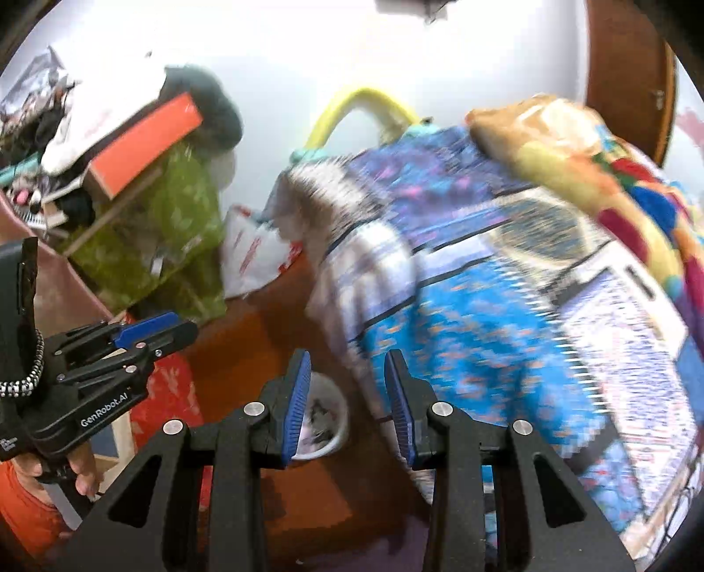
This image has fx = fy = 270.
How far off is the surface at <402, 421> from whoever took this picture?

76mm

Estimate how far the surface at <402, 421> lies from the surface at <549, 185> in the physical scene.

566mm

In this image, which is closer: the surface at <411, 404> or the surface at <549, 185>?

the surface at <411, 404>

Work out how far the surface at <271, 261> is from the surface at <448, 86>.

1237mm

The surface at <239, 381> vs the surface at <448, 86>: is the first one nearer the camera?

yes

